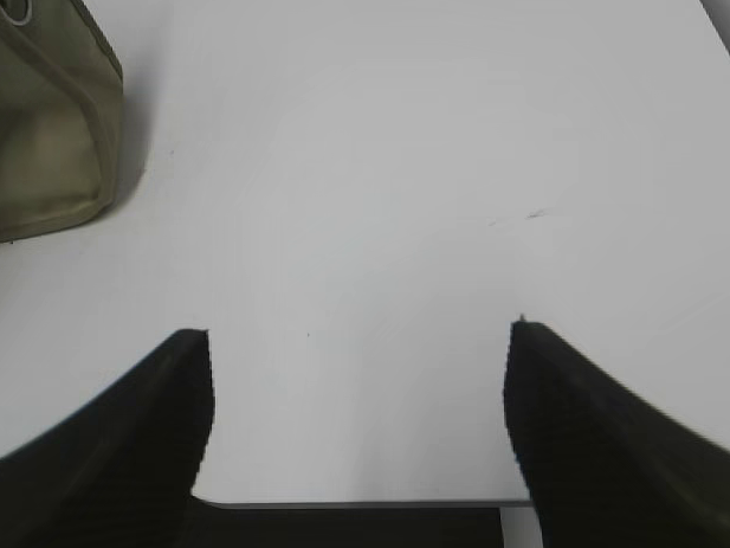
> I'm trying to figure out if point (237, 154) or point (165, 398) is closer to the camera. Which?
point (165, 398)
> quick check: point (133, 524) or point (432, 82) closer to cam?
point (133, 524)
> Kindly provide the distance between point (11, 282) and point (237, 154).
17.8 centimetres
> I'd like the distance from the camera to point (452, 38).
48.2 centimetres
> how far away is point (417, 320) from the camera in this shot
35.3 centimetres
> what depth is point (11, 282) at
40.0 centimetres
